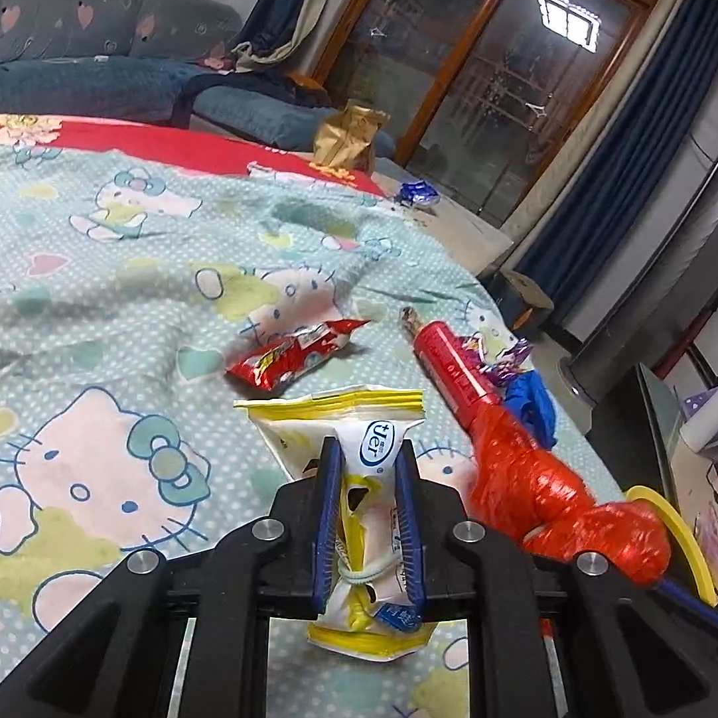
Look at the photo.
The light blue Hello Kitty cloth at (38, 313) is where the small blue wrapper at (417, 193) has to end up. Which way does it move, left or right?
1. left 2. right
1
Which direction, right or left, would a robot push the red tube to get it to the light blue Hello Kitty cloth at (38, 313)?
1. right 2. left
2
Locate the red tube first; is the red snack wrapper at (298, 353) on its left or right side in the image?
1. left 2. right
1
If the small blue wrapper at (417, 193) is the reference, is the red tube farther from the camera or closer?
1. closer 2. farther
1
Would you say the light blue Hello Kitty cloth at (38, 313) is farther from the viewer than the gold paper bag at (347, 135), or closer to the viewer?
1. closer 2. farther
1
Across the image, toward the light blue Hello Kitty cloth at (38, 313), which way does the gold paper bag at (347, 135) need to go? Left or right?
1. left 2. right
1
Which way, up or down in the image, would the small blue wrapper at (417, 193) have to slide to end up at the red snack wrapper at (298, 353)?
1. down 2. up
1
